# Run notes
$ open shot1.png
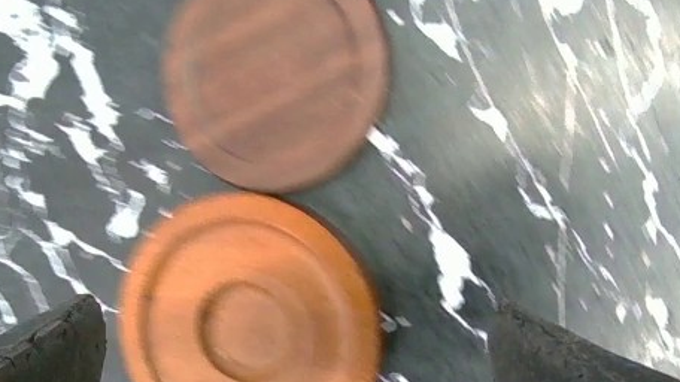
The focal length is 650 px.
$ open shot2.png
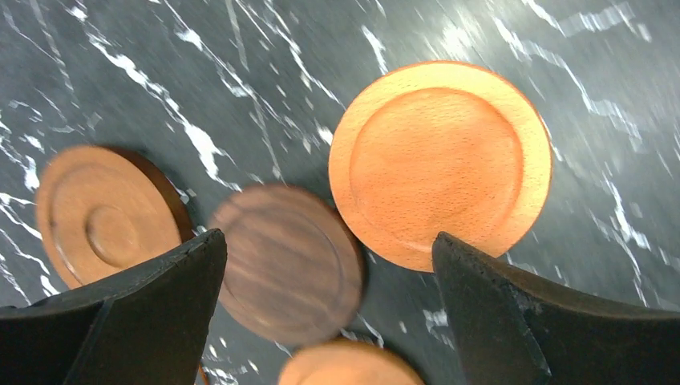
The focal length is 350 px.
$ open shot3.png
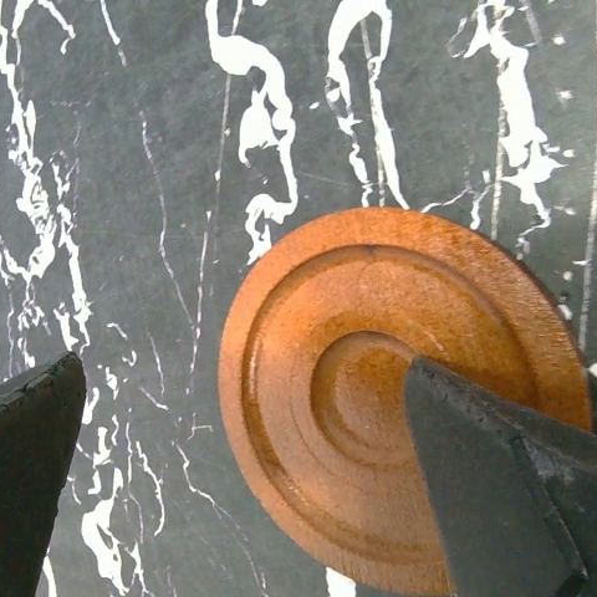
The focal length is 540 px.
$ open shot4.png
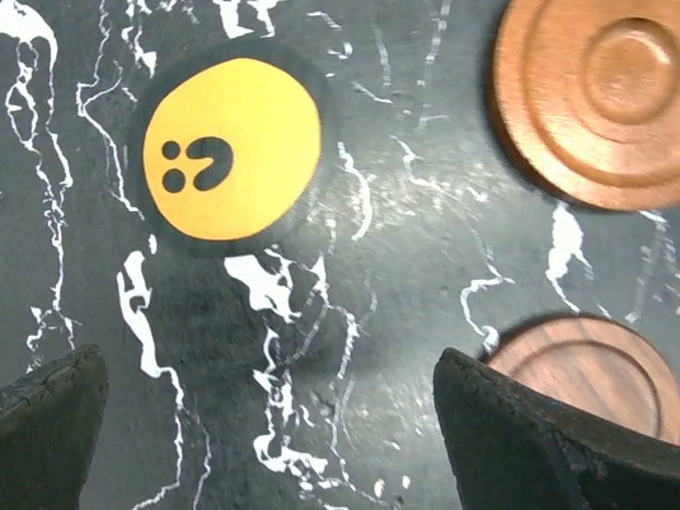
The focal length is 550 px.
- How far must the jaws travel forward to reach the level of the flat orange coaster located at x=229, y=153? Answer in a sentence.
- The axial distance from the jaws to the flat orange coaster located at x=229, y=153 is 0.102 metres.
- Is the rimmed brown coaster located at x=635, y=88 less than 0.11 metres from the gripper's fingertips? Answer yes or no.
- no
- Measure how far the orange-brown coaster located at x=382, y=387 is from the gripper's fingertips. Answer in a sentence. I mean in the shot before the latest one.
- The distance separating the orange-brown coaster located at x=382, y=387 from the fingertips is 0.041 metres.
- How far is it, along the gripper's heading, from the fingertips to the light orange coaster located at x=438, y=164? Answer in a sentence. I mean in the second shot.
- Moving straight along its axis, the tool tip reaches the level of the light orange coaster located at x=438, y=164 after 0.019 metres.
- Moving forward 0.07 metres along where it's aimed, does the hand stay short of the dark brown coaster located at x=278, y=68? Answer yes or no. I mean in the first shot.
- yes
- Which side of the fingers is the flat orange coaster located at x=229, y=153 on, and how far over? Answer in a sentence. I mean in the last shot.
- Measured sideways from the fingers, the position of the flat orange coaster located at x=229, y=153 is 0.017 metres to the left.
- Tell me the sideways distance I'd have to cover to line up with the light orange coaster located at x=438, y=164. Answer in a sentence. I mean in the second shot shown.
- Lining my fingers up with the light orange coaster located at x=438, y=164 takes a sideways move of 0.046 metres to the right.
